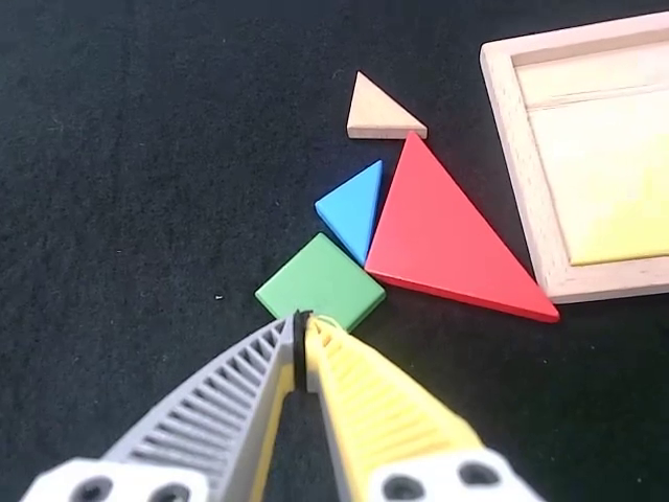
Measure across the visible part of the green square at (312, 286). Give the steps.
True span: about 3.3 cm
Edges: (289, 263), (352, 326)
Apparent span = sqrt((352 - 289)^2 + (326 - 263)^2) = 89 px
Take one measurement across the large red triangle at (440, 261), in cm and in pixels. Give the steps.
True span: about 3.7 cm
Edges: (407, 288), (487, 223)
Apparent span = sqrt((487 - 407)^2 + (288 - 223)^2) = 103 px
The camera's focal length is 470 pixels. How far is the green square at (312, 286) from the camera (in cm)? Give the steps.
Distance from the camera = focal length * true span / apparent span = 470 * 3.3 / 89 = 17.4 cm
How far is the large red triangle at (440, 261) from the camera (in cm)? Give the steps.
Distance from the camera = focal length * true span / apparent span = 470 * 3.7 / 103 = 16.9 cm
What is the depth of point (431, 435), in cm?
8.7
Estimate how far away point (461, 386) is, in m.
0.153
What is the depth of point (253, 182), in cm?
20.3
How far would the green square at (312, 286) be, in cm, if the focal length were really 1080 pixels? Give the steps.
Distance from the camera = focal length * true span / apparent span = 1080 * 3.3 / 89 = 40.0 cm
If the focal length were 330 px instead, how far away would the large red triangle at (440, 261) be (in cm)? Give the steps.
Distance from the camera = focal length * true span / apparent span = 330 * 3.7 / 103 = 11.9 cm
